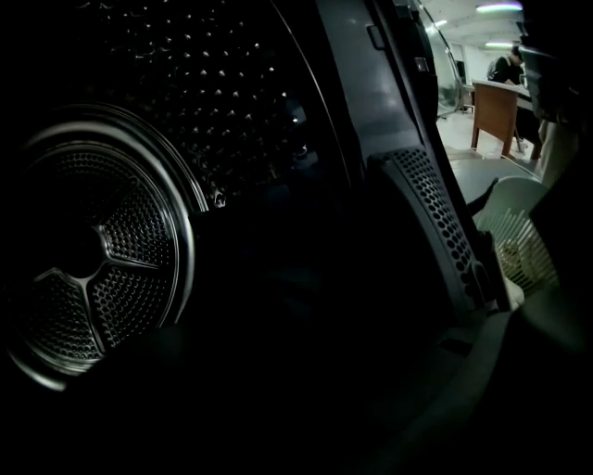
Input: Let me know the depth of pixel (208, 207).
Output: 320 millimetres
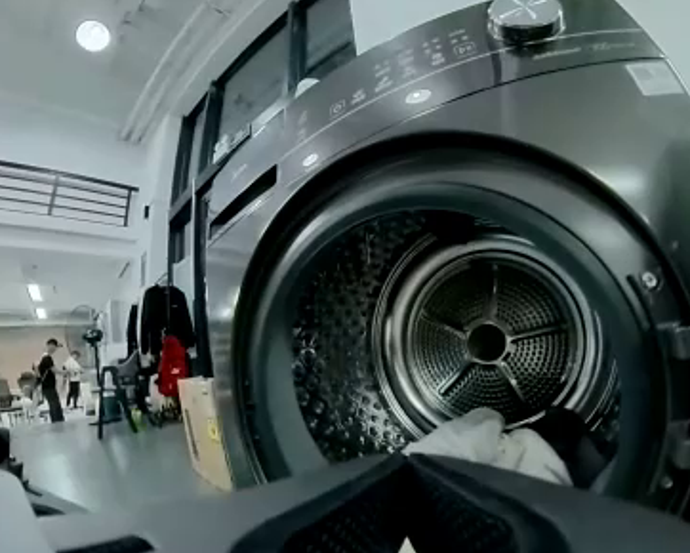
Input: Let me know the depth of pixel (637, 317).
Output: 124 millimetres
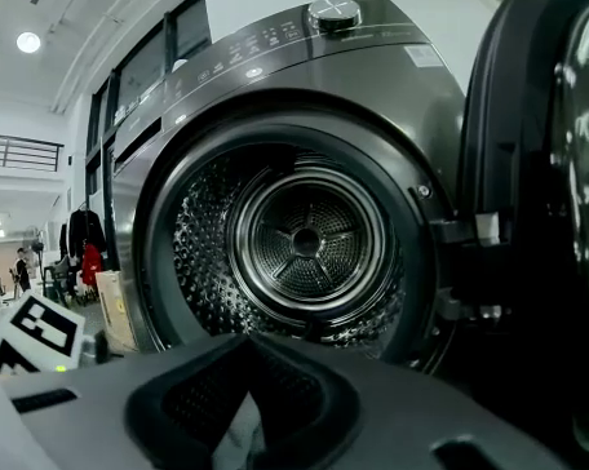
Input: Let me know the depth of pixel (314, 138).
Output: 206 millimetres
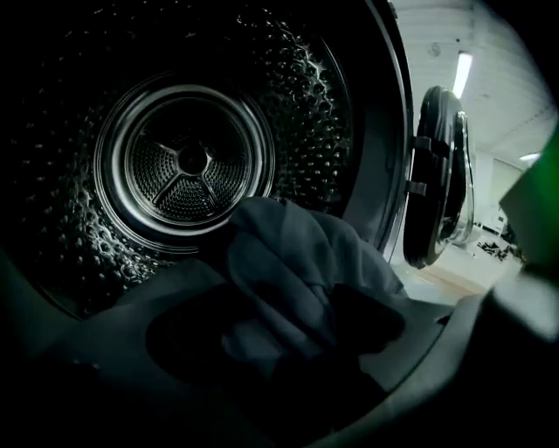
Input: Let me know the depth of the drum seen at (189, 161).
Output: 341 millimetres
